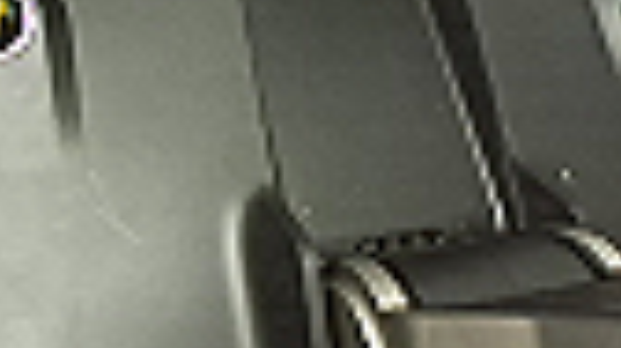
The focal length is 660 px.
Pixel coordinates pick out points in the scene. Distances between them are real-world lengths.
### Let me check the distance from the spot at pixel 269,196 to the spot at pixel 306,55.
About 14.6 centimetres apart.

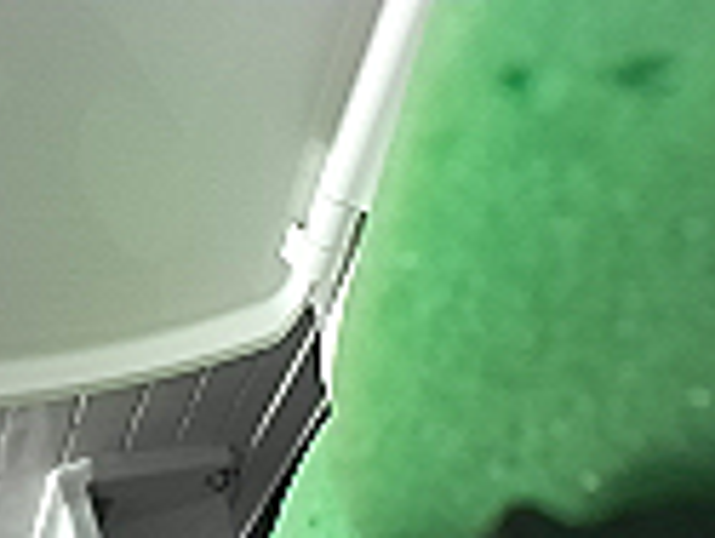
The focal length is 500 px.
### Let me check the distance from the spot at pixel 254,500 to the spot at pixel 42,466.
About 47.6 centimetres apart.

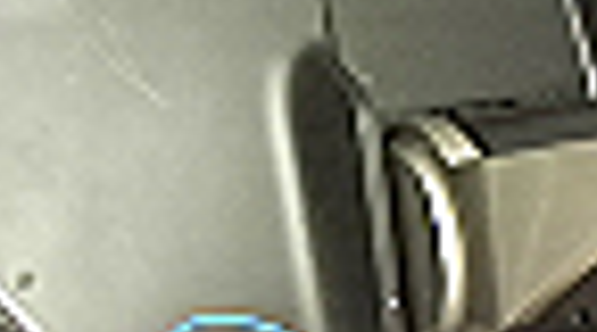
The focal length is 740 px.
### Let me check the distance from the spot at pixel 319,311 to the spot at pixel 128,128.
About 13.8 centimetres apart.

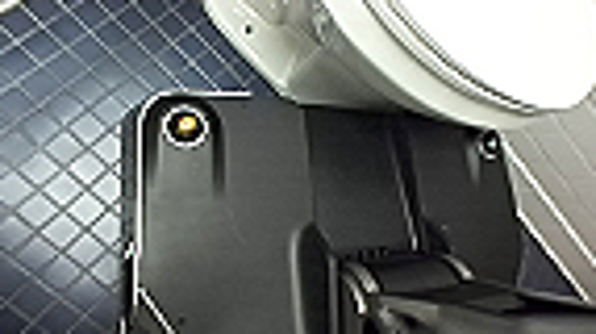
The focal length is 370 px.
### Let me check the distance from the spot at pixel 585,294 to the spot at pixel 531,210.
About 37.6 centimetres apart.

